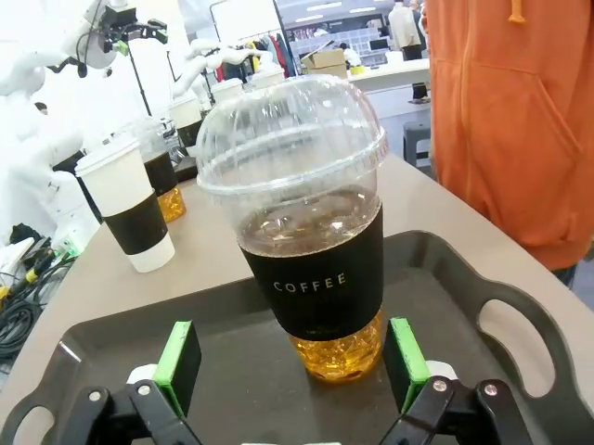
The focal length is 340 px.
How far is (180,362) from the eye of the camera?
0.347 feet

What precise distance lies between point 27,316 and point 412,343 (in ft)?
2.923

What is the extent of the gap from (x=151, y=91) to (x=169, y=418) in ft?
9.657

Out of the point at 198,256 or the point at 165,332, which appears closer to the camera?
the point at 165,332

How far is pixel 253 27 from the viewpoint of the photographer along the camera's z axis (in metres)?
4.225

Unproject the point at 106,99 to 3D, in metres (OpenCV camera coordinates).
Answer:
(-1.569, -1.072, 2.305)

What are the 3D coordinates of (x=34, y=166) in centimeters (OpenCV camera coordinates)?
(-70.9, -17.3, 70.0)

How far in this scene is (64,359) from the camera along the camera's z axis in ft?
0.851

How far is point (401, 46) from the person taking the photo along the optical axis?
14.717 ft

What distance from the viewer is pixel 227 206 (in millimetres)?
138

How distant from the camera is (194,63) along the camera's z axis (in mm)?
2324

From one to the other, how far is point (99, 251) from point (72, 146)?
0.486 meters

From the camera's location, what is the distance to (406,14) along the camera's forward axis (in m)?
4.131

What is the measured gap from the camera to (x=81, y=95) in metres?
2.237

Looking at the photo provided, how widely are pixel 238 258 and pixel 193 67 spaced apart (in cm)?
244.1

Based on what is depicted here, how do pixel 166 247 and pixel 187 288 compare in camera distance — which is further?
pixel 166 247

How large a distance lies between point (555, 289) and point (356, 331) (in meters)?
0.185

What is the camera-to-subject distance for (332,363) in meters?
0.196

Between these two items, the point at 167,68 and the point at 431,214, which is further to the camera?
the point at 167,68

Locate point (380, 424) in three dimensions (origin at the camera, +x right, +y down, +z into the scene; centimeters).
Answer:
(4.9, 11.7, 17.6)

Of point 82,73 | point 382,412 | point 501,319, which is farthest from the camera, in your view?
point 82,73

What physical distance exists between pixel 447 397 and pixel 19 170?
39.87 inches

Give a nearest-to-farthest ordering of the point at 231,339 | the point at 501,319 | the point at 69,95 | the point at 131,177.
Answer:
the point at 501,319
the point at 231,339
the point at 131,177
the point at 69,95
